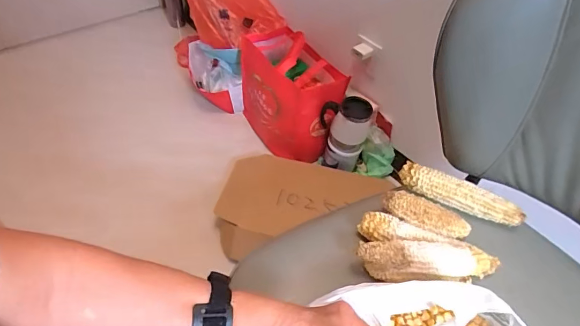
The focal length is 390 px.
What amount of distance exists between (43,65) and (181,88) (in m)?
0.561

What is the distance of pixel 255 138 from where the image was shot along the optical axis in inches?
48.70

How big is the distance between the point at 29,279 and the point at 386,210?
1.292ft

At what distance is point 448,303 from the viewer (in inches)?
15.36

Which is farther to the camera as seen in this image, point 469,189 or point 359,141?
point 359,141

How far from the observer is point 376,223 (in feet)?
1.655

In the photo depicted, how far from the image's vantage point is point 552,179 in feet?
1.733

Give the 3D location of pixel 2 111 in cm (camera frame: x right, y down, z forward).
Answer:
(-104.1, -18.6, 142.5)

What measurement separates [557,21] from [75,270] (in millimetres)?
535

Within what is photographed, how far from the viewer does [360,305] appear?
0.406m

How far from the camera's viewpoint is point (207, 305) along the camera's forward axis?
13.49 inches

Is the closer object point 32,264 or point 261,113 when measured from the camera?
point 32,264

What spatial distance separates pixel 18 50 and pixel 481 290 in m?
1.813

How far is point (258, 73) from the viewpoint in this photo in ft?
3.670

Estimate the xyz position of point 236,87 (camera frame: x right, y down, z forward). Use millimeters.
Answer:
(-173, -242, 1265)

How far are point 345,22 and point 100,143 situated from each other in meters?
1.081

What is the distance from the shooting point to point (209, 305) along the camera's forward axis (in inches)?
13.49

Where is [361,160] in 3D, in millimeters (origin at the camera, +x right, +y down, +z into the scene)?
(211, -9, 1157)

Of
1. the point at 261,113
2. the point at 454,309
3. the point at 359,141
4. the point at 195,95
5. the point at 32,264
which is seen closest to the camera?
the point at 32,264

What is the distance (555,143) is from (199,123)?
1.084m

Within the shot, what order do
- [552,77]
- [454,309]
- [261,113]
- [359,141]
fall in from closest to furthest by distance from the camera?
[454,309] → [552,77] → [359,141] → [261,113]

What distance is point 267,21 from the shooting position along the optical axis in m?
1.247

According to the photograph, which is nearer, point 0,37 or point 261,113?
point 261,113
